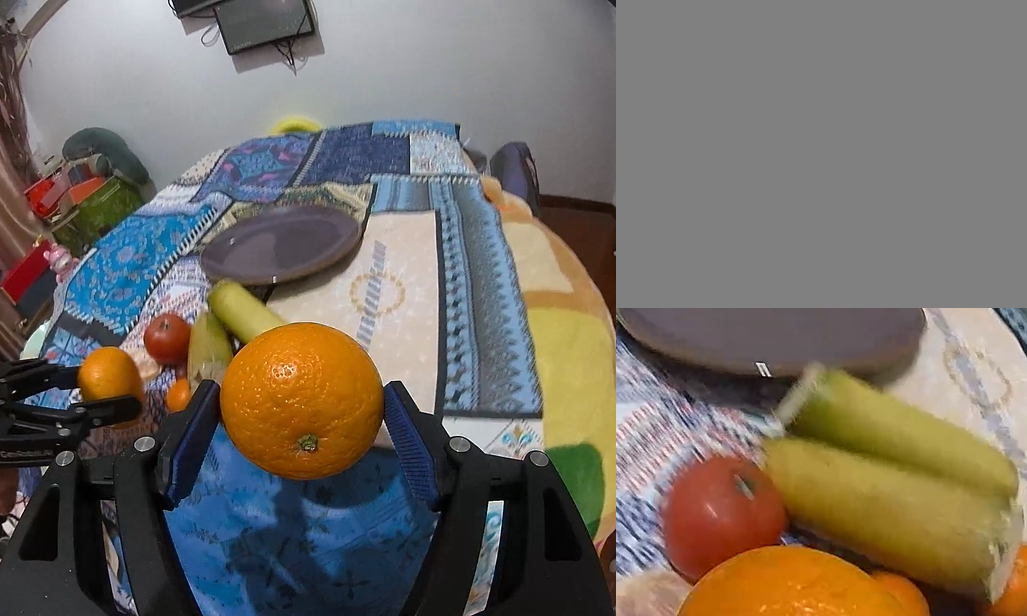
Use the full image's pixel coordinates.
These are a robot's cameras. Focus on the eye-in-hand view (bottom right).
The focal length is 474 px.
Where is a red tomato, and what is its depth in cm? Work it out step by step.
Position in the image: (725, 519)
Edges: (663, 537), (773, 485)
Span in pixels = √((773 − 663)² + (537 − 485)²) = 122 px
Actual span ≈ 4.4 cm
Distance = focal length × actual span / span in pixels = 474 × 4.4 / 122 = 17.1 cm
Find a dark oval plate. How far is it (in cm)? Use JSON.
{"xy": [771, 315], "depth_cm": 28.6}
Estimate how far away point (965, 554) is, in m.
0.153
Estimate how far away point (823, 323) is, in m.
0.283
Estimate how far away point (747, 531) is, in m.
0.164
